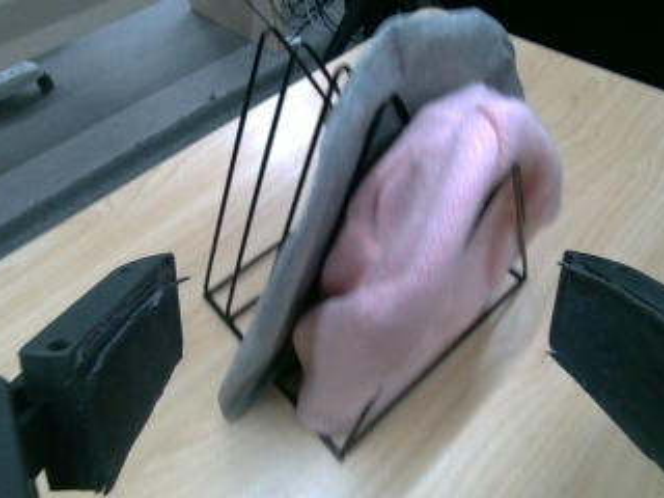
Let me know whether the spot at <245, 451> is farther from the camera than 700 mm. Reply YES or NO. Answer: NO.
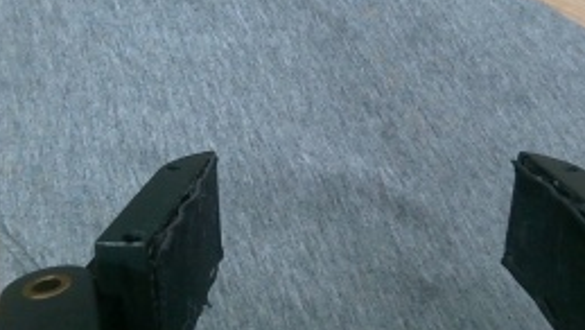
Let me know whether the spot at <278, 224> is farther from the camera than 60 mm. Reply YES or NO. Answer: YES.
